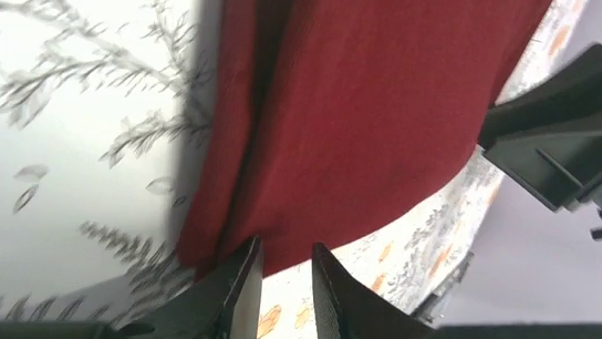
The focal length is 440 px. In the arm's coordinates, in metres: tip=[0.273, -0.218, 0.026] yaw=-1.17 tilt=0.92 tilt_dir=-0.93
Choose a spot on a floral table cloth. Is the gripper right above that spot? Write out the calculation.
Floral table cloth: at (80, 32)
Where the gripper would land: (272, 243)
Error right in the image ≈ -0.041 m
Error up in the image ≈ 0.082 m
Image right, in the arm's axes = (cos(yaw), sin(yaw)) = (cos(-1.17), sin(-1.17)) = (0.390, -0.921)
Image up, in the arm's axes = (-sin(yaw), cos(yaw)) = (0.921, 0.390)
Move = error right * image right + error up * image up = -0.041 * (0.390, -0.921) + 0.082 * (0.921, 0.390) = (0.060, 0.070) m
Goal = tip + move = (0.273, -0.218) + (0.060, 0.070) = (0.333, -0.148) m
Length of the move = sqrt(0.060^2 + 0.070^2) = 0.092 m
Lined up (within 0.02 m)? 0.092 >= 0.02, so no
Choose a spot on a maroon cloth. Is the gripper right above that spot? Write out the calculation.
Maroon cloth: at (373, 42)
Where the gripper would land: (272, 243)
Error right in the image ≈ 0.037 m
Error up in the image ≈ 0.061 m
Image right, in the arm's axes = (cos(yaw), sin(yaw)) = (cos(-1.17), sin(-1.17)) = (0.390, -0.921)
Image up, in the arm's axes = (-sin(yaw), cos(yaw)) = (0.921, 0.390)
Move = error right * image right + error up * image up = 0.037 * (0.390, -0.921) + 0.061 * (0.921, 0.390) = (0.071, -0.010) m
Goal = tip + move = (0.273, -0.218) + (0.071, -0.010) = (0.344, -0.228) m
Length of the move = sqrt(0.071^2 + (-0.010)^2) = 0.072 m
Lined up (within 0.02 m)? 0.072 >= 0.02, so no
